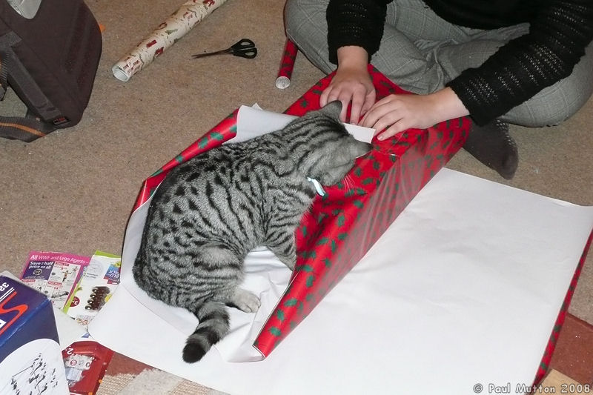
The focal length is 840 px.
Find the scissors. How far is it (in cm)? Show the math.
Position in the image: (235, 50)
Endpoints: (191, 55), (256, 48)
Span in the image = √((256 − 191)² + (55 − 48)²) = 65 px
Real span ≈ 14.8 cm
Distance from the camera = focal length × real span / span in the image = 840 × 14.8 / 65 = 191.3 cm
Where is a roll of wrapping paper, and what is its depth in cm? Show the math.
Position in the image: (286, 65)
Endpoints: (281, 88), (291, 41)
Span in the image = √((291 − 281)² + (88 − 41)²) = 48 px
Real span ≈ 10.6 cm
Distance from the camera = focal length × real span / span in the image = 840 × 10.6 / 48 = 185.5 cm
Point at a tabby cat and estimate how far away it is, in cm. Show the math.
Position in the image: (237, 216)
Endpoints: (159, 299), (339, 103)
Span in the image = √((339 − 159)² + (299 − 103)²) = 266 px
Real span ≈ 45.2 cm
Distance from the camera = focal length × real span / span in the image = 840 × 45.2 / 266 = 142.7 cm
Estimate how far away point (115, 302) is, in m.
1.51
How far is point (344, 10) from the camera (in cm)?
162.4
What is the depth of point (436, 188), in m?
1.66
